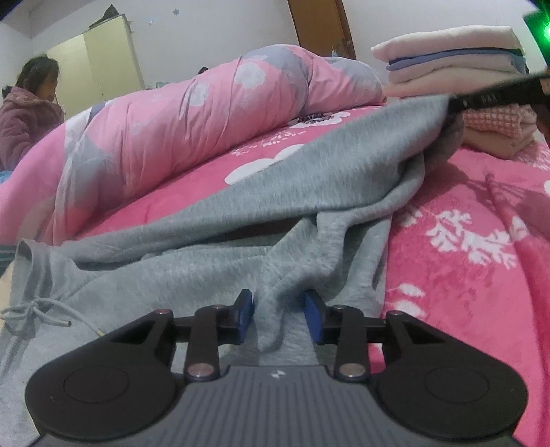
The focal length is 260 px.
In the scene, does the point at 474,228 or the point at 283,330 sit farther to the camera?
the point at 474,228

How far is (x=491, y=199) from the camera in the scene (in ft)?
0.711

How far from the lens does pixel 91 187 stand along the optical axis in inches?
16.73

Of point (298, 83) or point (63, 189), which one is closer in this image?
point (63, 189)

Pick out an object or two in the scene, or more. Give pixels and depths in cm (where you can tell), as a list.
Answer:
- pink floral bedsheet [464, 241]: 18.4 cm
- person [26, 113]
- rolled pink quilt [165, 117]: 48.3 cm

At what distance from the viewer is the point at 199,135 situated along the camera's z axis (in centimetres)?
54.1

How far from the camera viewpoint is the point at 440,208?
233 millimetres

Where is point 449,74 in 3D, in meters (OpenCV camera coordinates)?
(0.305, -0.286, 0.309)

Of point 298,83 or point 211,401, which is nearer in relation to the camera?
point 211,401

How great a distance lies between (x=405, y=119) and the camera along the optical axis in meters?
0.221

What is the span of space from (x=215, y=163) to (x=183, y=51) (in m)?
2.071

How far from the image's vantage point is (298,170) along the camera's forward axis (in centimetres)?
23.2

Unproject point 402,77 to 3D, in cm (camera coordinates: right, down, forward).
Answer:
(25.4, -32.4, 40.5)

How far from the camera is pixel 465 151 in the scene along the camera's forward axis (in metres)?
0.354

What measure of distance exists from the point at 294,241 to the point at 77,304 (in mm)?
260

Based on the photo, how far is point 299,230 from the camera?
201 mm

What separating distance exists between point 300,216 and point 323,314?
122 millimetres

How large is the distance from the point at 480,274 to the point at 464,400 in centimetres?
15.7
